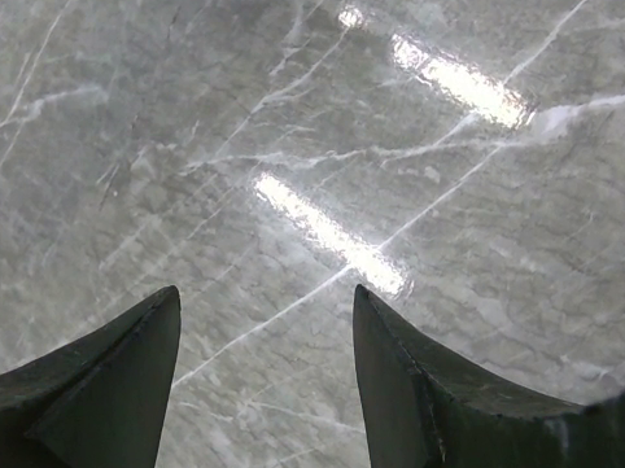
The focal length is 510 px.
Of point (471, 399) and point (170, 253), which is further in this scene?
point (170, 253)

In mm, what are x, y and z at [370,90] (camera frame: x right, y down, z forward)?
(29, -72, 258)

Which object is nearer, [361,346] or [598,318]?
[361,346]

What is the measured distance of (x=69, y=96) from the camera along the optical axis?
0.38 metres

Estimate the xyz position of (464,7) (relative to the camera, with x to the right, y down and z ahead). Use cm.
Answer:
(6.8, -10.2, 23.3)

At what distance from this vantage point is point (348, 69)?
0.26m

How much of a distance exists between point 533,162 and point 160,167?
0.747ft

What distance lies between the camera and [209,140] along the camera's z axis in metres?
0.31

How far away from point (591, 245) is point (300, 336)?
0.497ft

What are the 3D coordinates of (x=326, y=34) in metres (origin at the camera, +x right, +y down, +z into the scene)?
(0.007, -0.105, 0.269)

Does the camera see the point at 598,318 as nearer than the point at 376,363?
No

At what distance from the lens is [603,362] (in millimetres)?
213

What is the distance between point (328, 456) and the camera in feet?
0.93

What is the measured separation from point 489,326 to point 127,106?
272 mm

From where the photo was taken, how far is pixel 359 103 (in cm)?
26.1

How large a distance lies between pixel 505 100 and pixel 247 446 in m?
0.24

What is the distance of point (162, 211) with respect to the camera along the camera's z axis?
338 millimetres

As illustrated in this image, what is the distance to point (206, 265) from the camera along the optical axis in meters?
0.32

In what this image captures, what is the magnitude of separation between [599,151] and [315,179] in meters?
0.13

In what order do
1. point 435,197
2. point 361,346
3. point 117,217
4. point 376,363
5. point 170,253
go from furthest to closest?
point 117,217 > point 170,253 > point 435,197 > point 361,346 > point 376,363

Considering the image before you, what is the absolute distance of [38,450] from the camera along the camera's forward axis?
6.3 cm

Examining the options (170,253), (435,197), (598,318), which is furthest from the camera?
(170,253)

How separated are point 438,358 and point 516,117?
0.16 m
